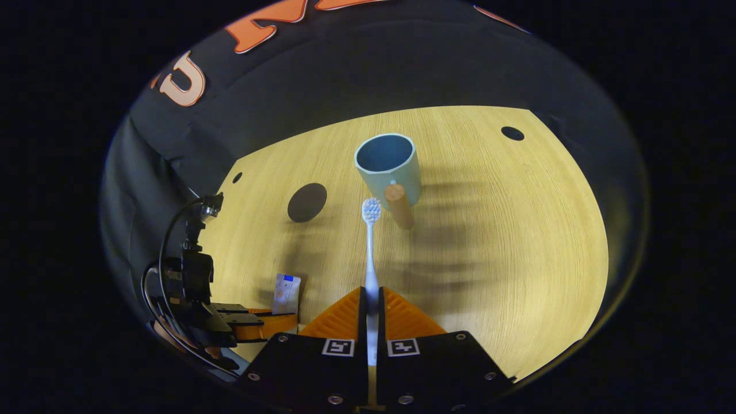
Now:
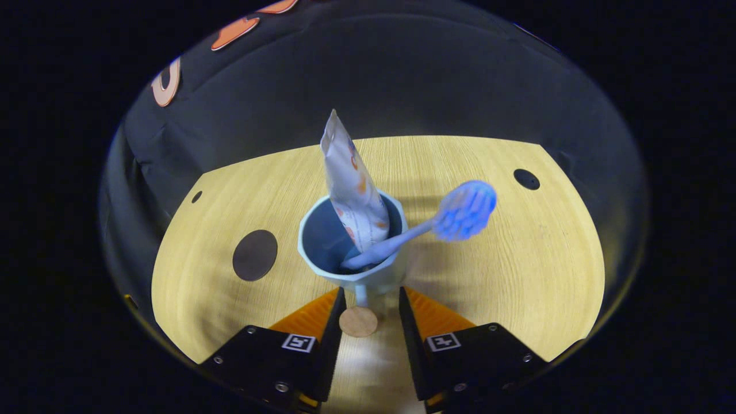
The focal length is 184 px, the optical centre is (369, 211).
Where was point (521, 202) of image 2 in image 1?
[507, 149]
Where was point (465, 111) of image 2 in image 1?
[463, 90]
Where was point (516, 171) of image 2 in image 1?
[503, 128]
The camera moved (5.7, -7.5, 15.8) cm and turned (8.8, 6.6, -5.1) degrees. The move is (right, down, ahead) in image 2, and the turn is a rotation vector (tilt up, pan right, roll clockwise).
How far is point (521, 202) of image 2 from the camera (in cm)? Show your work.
Same point in image 1: (507, 149)
Lens distortion: too large to triangulate
Depth ≈ 20.9 cm
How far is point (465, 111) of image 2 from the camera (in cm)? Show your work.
Same point in image 1: (463, 90)
Lens distortion: too large to triangulate
Depth ≈ 25.8 cm
